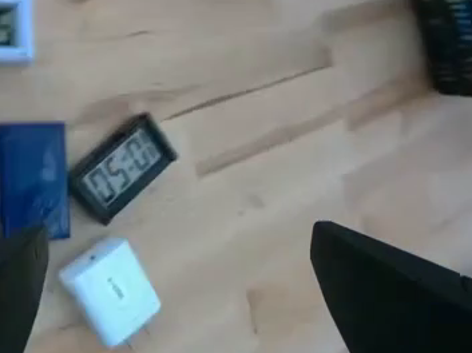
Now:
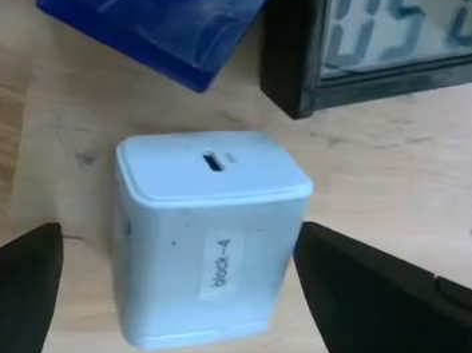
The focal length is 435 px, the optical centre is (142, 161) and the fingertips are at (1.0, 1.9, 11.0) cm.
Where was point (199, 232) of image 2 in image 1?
[97, 281]
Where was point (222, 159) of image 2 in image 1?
[95, 254]
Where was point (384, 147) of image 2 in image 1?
[163, 209]
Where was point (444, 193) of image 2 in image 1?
[208, 208]
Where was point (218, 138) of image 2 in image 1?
[91, 249]
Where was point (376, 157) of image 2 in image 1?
[162, 215]
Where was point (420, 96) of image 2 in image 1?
[158, 185]
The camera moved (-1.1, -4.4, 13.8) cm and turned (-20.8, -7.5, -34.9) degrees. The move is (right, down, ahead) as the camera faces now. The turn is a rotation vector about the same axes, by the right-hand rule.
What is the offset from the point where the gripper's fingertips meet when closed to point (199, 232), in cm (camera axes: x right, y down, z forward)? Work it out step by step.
Same point in image 1: (97, 281)
Lens distortion: small
Corrected for the turn = (97, 281) rotated by (20.8, 7.5, 34.9) degrees = (139, 100)
Parallax in y = 100 - 232 = -132 px
Pixels from centre = 100 - 161 = -61 px
Depth = (focal length * move down - pixels from centre * move ahead) / parallax = (435 * (-4.4) - (-61) * 13.8) / (-132) = (-1914 - (-841.8)) / (-132) = -1072.2 / (-132) = 8.1 cm
Right of the camera = (x - centre x) * depth / focal length = (199 - 142) * 8.1 / 435 = 1.1 cm
Down from the camera = (y - centre y) * depth / focal length = (232 - 161) * 8.1 / 435 = 1.3 cm
Offset = (right, down, depth) - fingertips = (1.1, 1.3, 8.1) - (1.0, 1.9, 11.0) = (0.1, -0.6, -2.9) cm
Between the fingers? maybe
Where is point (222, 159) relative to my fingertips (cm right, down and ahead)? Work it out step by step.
Same point in image 1: (95, 254)
Lens distortion: small
Corrected for the turn = (95, 254) rotated by (20.8, 7.5, 34.9) degrees = (152, 77)
Parallax in y = 77 - 159 = -82 px
Pixels from centre = 77 - 161 = -84 px
Depth = (focal length * move down - pixels from centre * move ahead) / parallax = (435 * (-4.4) - (-84) * 13.8) / (-82) = (-1914 - (-1159.2)) / (-82) = -754.8 / (-82) = 9.2 cm
Right of the camera = (x - centre x) * depth / focal length = (222 - 142) * 9.2 / 435 = 1.7 cm
Down from the camera = (y - centre y) * depth / focal length = (159 - 161) * 9.2 / 435 = 0.0 cm
Offset = (right, down, depth) - fingertips = (1.7, 0.0, 9.2) - (1.0, 1.9, 11.0) = (0.7, -1.9, -1.8) cm
Between the fingers? no
